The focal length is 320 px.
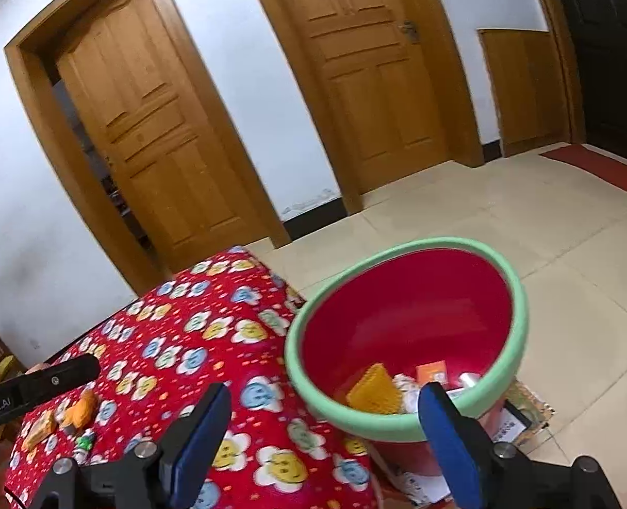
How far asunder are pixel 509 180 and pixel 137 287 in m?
2.238

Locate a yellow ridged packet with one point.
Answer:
(374, 390)

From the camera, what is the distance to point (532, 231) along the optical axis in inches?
43.35

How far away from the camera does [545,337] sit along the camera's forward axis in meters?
0.703

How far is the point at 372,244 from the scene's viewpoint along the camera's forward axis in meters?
1.446

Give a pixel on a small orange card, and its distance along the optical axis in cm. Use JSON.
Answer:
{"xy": [432, 373], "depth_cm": 42.7}

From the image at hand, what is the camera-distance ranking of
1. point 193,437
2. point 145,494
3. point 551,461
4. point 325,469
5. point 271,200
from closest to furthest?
point 145,494 < point 193,437 < point 325,469 < point 551,461 < point 271,200

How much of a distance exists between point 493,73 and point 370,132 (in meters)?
0.909

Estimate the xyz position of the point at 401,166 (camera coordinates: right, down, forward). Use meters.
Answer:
(0.559, -0.580, 1.939)

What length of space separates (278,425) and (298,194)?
1.527 m

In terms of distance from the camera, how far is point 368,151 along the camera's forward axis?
72.91 inches

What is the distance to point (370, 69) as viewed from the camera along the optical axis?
1626mm

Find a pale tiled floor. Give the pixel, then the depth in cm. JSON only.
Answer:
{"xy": [426, 215], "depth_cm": 149.2}

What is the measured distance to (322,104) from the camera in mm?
1482

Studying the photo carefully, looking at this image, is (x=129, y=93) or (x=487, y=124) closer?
(x=129, y=93)

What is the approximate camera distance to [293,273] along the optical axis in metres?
1.490

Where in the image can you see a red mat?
(596, 167)

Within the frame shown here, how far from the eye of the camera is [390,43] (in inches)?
61.67

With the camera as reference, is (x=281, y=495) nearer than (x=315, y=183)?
Yes

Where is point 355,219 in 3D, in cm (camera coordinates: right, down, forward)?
(22.3, -19.1, 170.5)

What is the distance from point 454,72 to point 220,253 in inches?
69.30

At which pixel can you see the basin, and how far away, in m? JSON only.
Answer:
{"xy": [511, 354], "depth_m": 0.202}
